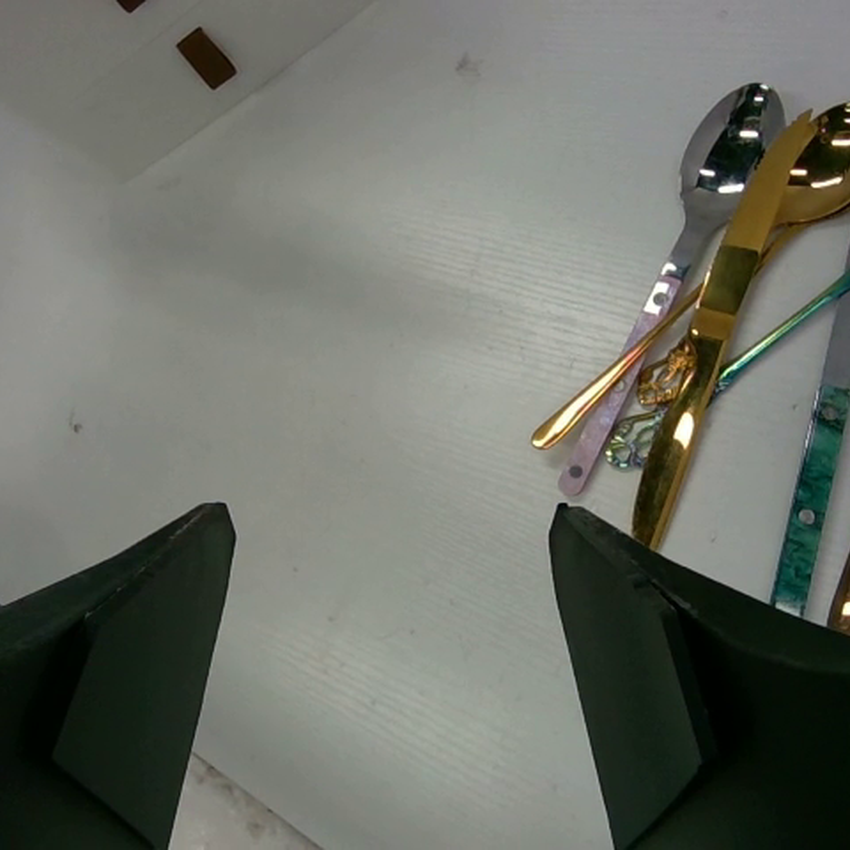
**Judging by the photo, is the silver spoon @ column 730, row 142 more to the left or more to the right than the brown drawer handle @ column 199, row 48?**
right

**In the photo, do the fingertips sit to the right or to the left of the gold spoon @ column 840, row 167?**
left

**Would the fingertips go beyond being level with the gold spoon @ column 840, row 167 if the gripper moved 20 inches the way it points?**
yes

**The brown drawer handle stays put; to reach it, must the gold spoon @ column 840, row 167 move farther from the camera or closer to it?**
farther

